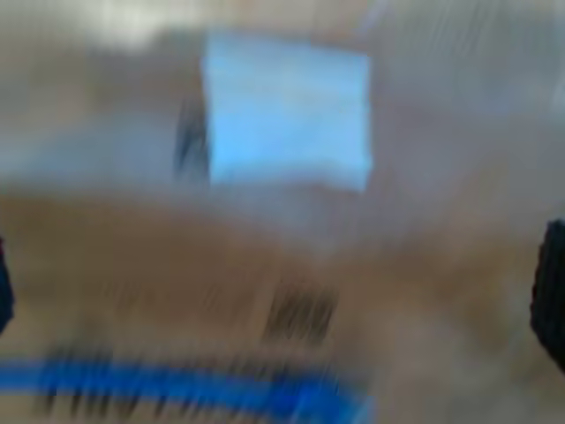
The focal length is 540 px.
point x=10, y=246 distance to camera (inches): 9.9
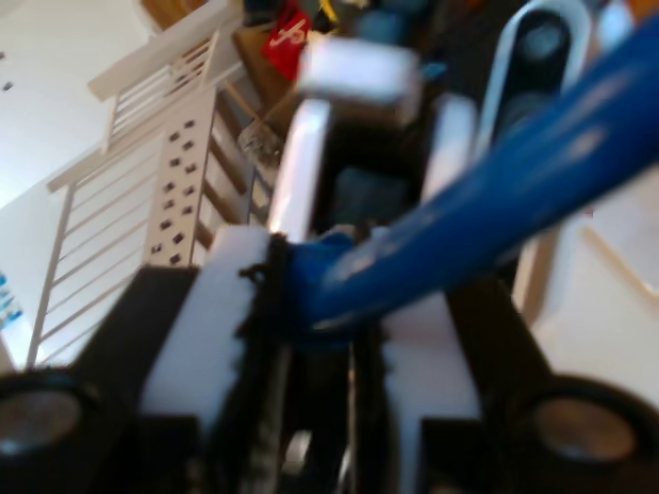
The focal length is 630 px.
point x=171, y=253 distance to camera (inches): 133.4
